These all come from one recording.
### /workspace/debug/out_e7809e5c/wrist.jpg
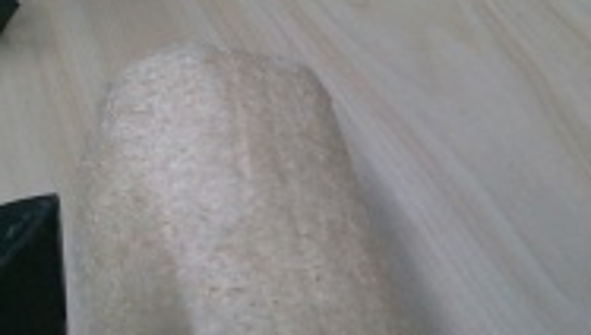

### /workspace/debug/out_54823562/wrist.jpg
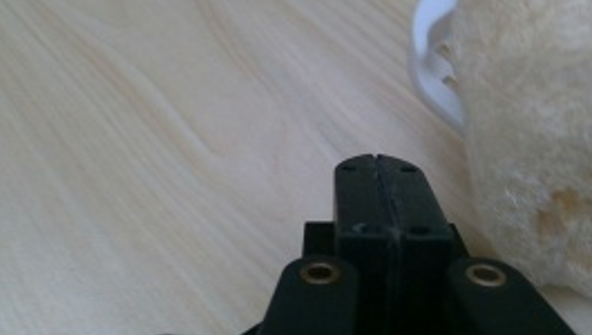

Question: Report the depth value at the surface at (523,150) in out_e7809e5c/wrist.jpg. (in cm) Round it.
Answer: The depth is 20 cm.

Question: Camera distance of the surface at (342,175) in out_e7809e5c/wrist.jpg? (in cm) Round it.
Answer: Maybe 14 cm.

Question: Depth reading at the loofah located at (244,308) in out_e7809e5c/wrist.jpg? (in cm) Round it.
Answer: Its depth is about 11 cm.

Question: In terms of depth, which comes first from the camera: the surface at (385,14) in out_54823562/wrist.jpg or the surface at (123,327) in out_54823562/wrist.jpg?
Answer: The surface at (123,327) in out_54823562/wrist.jpg is closer.

